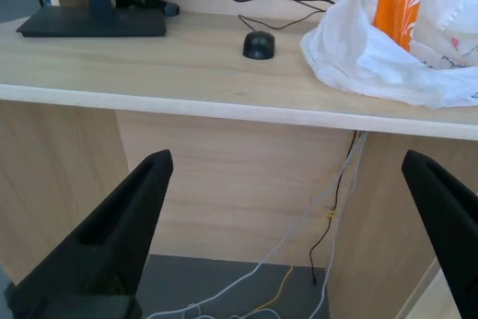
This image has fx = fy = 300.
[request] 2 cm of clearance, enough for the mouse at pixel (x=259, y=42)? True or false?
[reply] false
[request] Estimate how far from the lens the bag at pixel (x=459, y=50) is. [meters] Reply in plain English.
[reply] In this image, the depth of the bag at pixel (x=459, y=50) is roughly 0.469 m.
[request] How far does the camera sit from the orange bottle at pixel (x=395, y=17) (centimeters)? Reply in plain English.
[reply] Relative to the camera, the orange bottle at pixel (x=395, y=17) sits at a depth of 40.4 cm.
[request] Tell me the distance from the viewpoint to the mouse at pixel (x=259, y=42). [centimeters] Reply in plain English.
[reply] The z-distance from the camera to the mouse at pixel (x=259, y=42) is 46.0 cm.
